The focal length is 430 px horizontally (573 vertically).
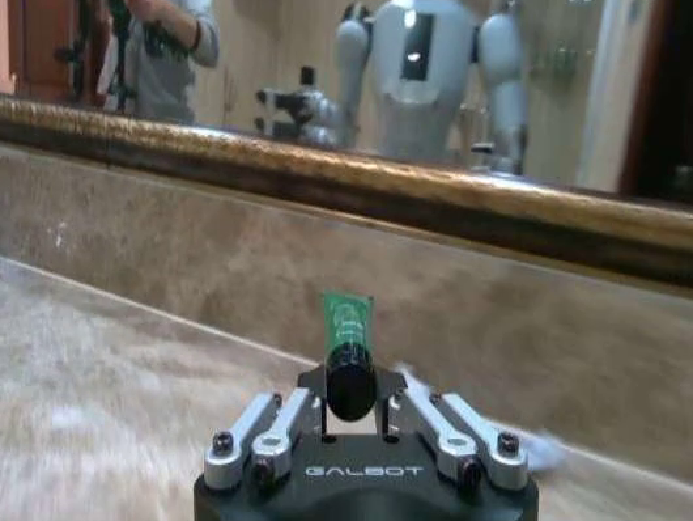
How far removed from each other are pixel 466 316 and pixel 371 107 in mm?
976

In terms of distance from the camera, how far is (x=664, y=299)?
14.80 inches

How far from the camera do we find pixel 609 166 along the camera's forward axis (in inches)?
62.31

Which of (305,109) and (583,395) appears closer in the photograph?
(583,395)

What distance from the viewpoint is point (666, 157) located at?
4.436ft

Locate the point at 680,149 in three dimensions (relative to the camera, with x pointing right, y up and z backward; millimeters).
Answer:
(1015, 253, -1331)

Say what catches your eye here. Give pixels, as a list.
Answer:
- green stick (347, 334)

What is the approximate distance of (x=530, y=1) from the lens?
255.6 centimetres

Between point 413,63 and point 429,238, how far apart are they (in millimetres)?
855

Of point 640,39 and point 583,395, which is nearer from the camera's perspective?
point 583,395

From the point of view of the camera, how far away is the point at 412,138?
4.037 feet

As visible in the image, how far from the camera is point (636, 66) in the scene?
1.45m

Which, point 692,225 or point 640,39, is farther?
point 640,39

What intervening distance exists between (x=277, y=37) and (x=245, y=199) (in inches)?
110.81

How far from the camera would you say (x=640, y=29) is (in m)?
1.49

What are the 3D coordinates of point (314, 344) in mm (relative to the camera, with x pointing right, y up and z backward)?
(-36, -70, -471)

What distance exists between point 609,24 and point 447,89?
1138mm

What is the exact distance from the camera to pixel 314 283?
1.518 ft
